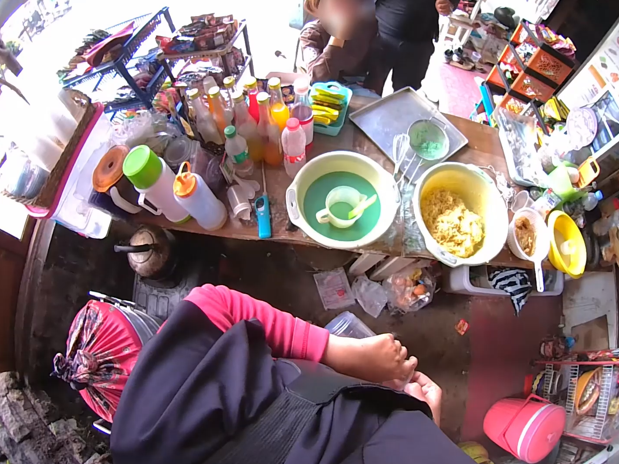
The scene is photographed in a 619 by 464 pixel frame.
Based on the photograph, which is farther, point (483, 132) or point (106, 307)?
point (483, 132)

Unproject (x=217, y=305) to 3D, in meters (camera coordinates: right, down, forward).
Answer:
(-0.113, 0.088, 0.304)

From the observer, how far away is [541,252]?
625 mm

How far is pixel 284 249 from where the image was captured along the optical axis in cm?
139.7

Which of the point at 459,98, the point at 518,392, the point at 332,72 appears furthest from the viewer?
the point at 459,98

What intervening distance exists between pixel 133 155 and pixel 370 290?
1205mm

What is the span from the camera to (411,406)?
0.246 m

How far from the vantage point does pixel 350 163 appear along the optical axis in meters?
0.710

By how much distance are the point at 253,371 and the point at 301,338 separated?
5.07 inches

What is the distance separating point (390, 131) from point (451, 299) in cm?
101.5

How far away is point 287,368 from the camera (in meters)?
0.249

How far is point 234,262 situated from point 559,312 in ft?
7.474

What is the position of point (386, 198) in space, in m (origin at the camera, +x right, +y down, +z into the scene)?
(0.205, -0.091, 0.697)

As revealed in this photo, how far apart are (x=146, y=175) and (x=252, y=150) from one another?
36.6cm

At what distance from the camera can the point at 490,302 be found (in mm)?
1293

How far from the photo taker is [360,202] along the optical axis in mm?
642

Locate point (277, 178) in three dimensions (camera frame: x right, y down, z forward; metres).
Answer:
(-0.098, -0.159, 0.792)

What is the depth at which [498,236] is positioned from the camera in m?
0.620

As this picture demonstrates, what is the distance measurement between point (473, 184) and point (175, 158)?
90.1cm

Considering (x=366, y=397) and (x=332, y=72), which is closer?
(x=366, y=397)

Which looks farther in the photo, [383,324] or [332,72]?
[383,324]

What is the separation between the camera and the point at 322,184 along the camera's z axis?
2.466ft

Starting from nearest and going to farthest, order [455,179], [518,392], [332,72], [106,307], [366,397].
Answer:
[366,397] < [106,307] < [455,179] < [332,72] < [518,392]
